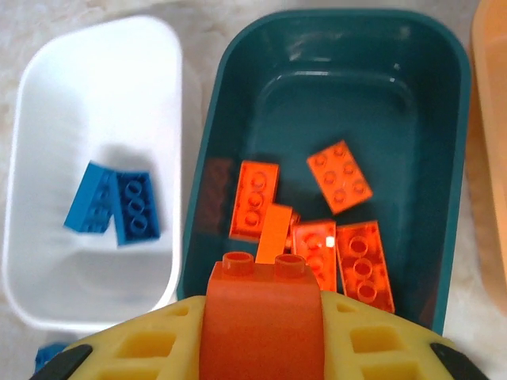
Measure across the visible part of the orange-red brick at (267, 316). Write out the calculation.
Real span ≈ 2.9 cm
Edges: (203, 316), (322, 316)
Span in the image = 322 - 203 = 119 px
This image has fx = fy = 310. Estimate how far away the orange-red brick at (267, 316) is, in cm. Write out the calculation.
Distance from the camera = focal length · real span / span in the image = 310 · 2.9 / 119 = 7.6 cm
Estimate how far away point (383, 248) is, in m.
0.240
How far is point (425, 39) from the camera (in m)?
0.203
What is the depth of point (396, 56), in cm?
22.9
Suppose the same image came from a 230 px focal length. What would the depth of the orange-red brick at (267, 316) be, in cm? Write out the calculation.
Distance from the camera = focal length · real span / span in the image = 230 · 2.9 / 119 = 5.6 cm
